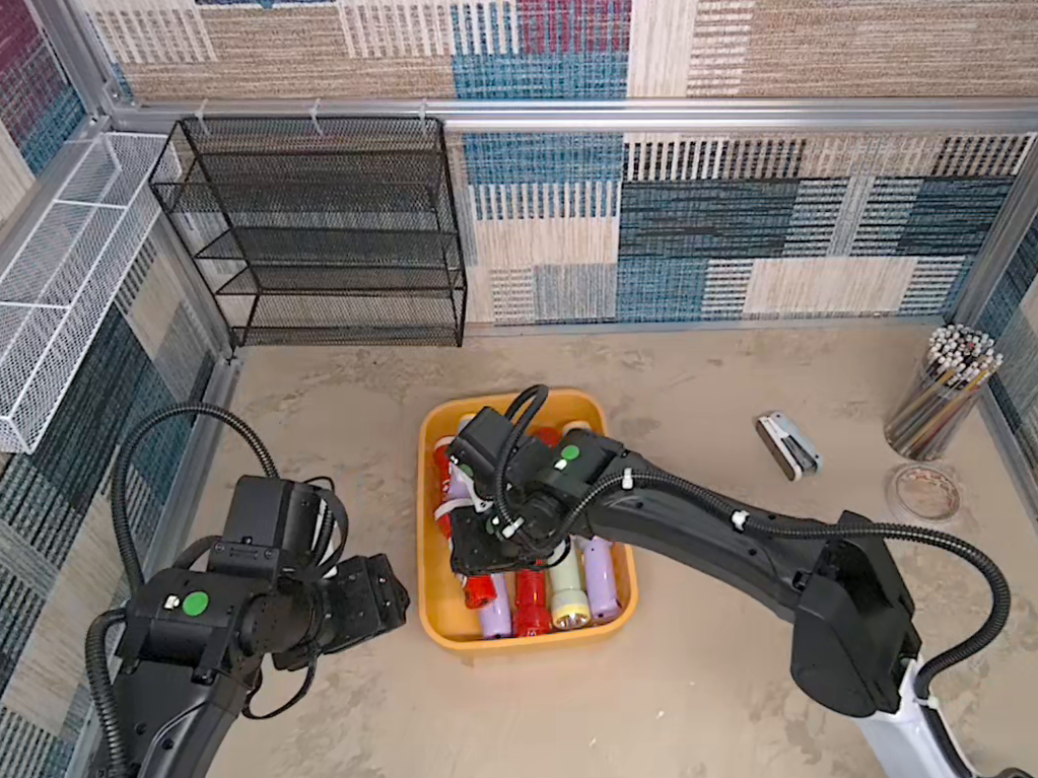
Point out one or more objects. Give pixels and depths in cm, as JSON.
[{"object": "black mesh shelf rack", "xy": [313, 231], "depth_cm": 111.3}, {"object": "clear cup of pencils", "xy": [961, 359], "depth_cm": 92.8}]
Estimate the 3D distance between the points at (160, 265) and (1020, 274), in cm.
123.3
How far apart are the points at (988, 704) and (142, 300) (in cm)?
116.4
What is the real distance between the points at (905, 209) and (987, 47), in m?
0.239
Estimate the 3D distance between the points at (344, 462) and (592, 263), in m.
0.468
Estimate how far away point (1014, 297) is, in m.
1.129
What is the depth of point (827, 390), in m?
1.156
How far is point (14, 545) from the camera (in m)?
0.795
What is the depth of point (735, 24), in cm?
89.2
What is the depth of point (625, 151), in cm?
103.1
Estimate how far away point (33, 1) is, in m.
0.827
